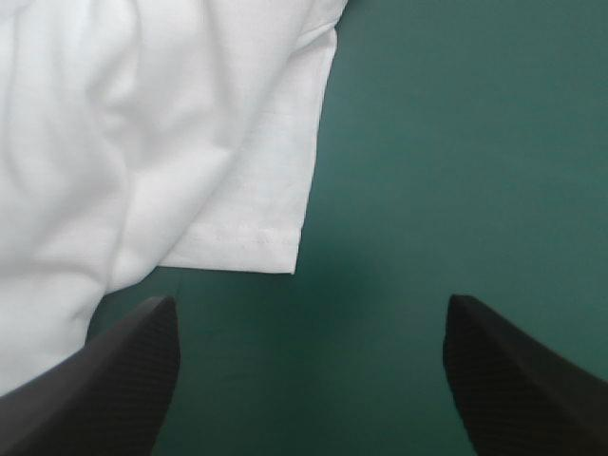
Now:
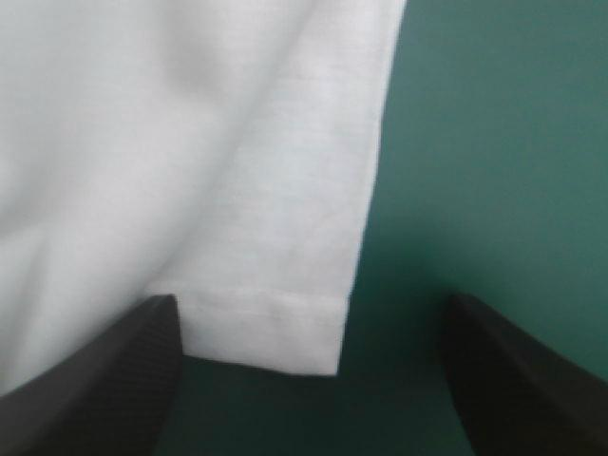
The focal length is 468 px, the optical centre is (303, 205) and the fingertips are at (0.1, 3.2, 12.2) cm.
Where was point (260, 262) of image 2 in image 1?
[252, 211]
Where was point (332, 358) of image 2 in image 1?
[291, 263]
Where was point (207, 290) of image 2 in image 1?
[223, 227]
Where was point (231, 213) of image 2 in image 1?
[237, 184]
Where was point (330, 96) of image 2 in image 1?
[289, 122]
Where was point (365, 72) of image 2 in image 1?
[308, 110]
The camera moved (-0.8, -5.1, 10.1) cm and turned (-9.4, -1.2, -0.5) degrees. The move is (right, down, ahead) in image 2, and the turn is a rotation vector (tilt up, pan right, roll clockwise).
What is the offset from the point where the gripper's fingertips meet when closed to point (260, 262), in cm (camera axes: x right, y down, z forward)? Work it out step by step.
In image 1: (252, 211)
Lens distortion: small
With the camera's turn undone = (252, 211) rotated by (9.4, 1.2, 0.5) degrees = (262, 133)
Disparity in y = 133 - 262 = -129 px
Pixels from centre = 133 - 205 = -72 px
Depth = (focal length * move down - pixels from centre * move ahead) / disparity = (468 * (-5.1) - (-72) * 10.1) / (-129) = (-2386.8 - (-727.2)) / (-129) = -1659.6 / (-129) = 12.9 cm
Right of the camera = (x - centre x) * depth / focal length = (260 - 303) * 12.9 / 468 = -1.2 cm
Down from the camera = (y - centre y) * depth / focal length = (262 - 205) * 12.9 / 468 = 1.6 cm
From the fingertips = (right, down, depth) - fingertips = (-1.2, 1.6, 12.9) - (0.1, 3.2, 12.2) = (-1.3, -1.6, 0.7) cm
Is that point where the fingertips would close? maybe
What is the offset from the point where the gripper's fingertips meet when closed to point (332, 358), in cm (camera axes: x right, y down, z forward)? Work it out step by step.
In image 1: (291, 263)
Lens distortion: small
With the camera's turn undone = (291, 263) rotated by (9.4, 1.2, 0.5) degrees = (301, 186)
Disparity in y = 186 - 358 = -172 px
Pixels from centre = 186 - 205 = -19 px
Depth = (focal length * move down - pixels from centre * move ahead) / disparity = (468 * (-5.1) - (-19) * 10.1) / (-172) = (-2386.8 - (-191.9)) / (-172) = -2194.9 / (-172) = 12.8 cm
Right of the camera = (x - centre x) * depth / focal length = (332 - 303) * 12.8 / 468 = 0.8 cm
Down from the camera = (y - centre y) * depth / focal length = (358 - 205) * 12.8 / 468 = 4.2 cm
From the fingertips = (right, down, depth) - fingertips = (0.8, 4.2, 12.8) - (0.1, 3.2, 12.2) = (0.7, 1.0, 0.6) cm
Is that point where the fingertips would close? maybe
